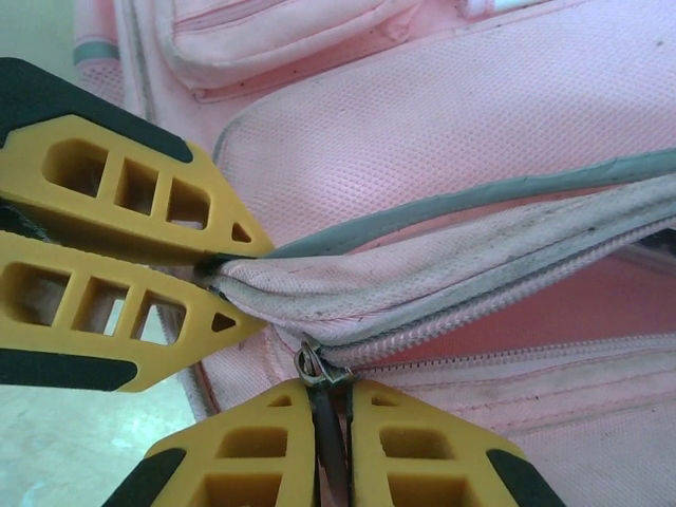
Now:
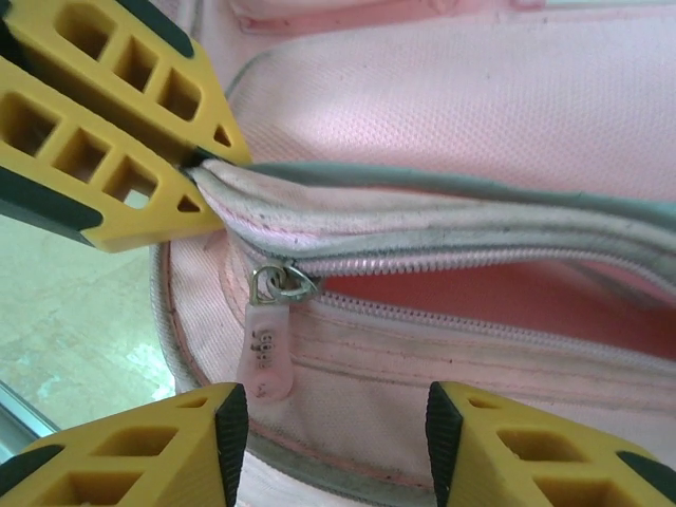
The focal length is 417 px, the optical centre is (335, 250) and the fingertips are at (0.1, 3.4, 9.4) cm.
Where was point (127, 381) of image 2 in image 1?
[116, 469]
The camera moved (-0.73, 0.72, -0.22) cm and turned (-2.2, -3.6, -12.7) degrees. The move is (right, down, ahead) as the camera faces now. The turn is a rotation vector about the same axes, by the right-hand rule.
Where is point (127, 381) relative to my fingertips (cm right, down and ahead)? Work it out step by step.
Same point in image 1: (116, 469)
Lens distortion: small
Without the rotation = (116, 469) rotated by (2.2, 3.6, 12.7) degrees = (113, 395)
Disparity in x = 113 - 127 = -14 px
Pixels from centre = 113 - 335 = -222 px
Depth = (focal length * move right - pixels from centre * move ahead) / disparity = (417 * (-0.73) - (-222) * (-0.22)) / (-14) = (-304.41 - 48.84) / (-14) = -353.25 / (-14) = 25.2 cm
Right of the camera ≈ -12.7 cm
Down from the camera ≈ 8.0 cm
Offset = (right, down, depth) - fingertips = (-12.7, 8.0, 25.2) - (0.1, 3.4, 9.4) = (-12.8, 4.6, 15.8) cm
Between the fingers? no
